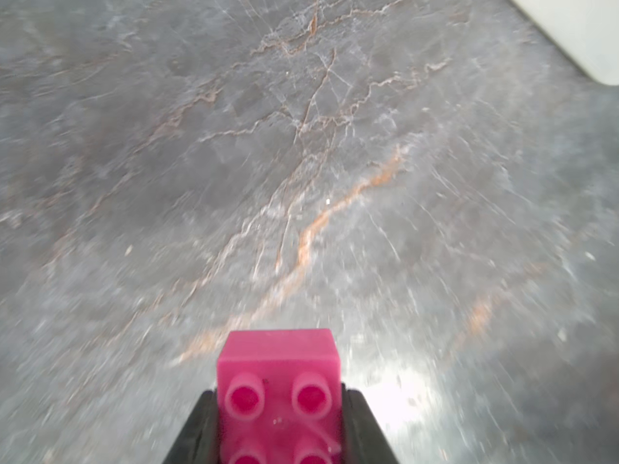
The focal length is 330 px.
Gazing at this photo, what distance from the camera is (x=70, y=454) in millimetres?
145

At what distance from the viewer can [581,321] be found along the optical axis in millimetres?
207

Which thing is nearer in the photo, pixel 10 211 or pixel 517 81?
pixel 10 211

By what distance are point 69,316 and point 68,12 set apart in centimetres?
13.7

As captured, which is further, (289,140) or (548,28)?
(548,28)

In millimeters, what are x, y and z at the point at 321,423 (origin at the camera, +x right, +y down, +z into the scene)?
(3, 45, 83)

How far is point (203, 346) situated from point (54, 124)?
4.88 inches

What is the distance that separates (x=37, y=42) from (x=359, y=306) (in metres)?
0.200

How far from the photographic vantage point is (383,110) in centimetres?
18.1

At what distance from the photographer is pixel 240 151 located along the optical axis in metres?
0.164

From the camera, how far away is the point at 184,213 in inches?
6.21

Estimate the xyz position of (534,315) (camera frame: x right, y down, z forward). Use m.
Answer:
(0.126, 0.045, 0.200)

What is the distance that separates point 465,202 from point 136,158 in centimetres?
17.6

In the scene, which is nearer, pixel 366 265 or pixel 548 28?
pixel 366 265

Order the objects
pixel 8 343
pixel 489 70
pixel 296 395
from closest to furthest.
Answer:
1. pixel 296 395
2. pixel 8 343
3. pixel 489 70

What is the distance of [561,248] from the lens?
204 millimetres

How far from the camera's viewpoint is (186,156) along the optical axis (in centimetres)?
15.8

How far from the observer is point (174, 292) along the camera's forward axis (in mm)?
156

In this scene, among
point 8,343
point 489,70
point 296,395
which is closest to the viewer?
point 296,395

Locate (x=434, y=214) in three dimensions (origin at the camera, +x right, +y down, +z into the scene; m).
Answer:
(0.067, -0.009, 0.187)

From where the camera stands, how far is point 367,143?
0.179 meters

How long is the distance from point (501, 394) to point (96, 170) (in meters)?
0.243

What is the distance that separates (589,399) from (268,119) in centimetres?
23.7
